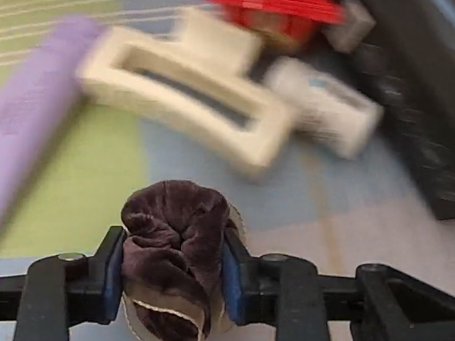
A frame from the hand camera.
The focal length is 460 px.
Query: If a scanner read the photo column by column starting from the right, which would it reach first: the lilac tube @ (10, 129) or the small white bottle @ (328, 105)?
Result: the small white bottle
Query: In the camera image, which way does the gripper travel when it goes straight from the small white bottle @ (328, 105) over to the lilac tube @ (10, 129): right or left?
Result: left
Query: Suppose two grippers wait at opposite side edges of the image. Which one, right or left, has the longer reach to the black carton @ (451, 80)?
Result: left
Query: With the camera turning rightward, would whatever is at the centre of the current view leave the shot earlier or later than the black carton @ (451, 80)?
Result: earlier
